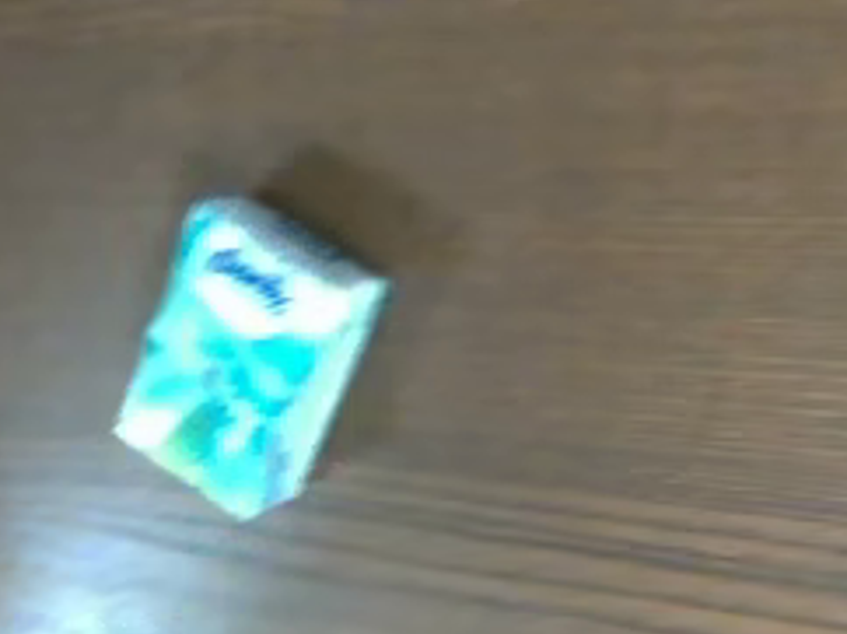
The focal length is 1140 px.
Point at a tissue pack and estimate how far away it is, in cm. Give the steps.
Pixel: (257, 334)
Endpoints: (189, 480), (297, 230)
Span in pixels = √((297 − 189)² + (480 − 230)²) = 272 px
Physical span ≈ 7.7 cm
Depth = focal length × physical span / span in pixels = 1140 × 7.7 / 272 = 32.3 cm
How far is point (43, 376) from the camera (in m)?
0.369
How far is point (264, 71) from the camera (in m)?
0.326
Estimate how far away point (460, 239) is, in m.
0.310
